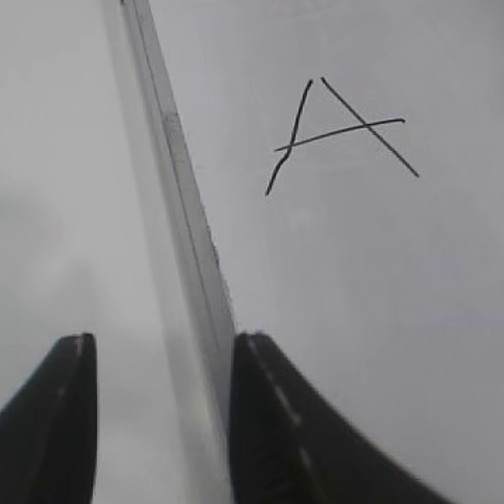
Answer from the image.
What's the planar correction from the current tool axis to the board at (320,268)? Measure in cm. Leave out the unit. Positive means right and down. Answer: (8, 9)
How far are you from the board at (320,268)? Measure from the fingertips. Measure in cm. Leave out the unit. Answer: 26
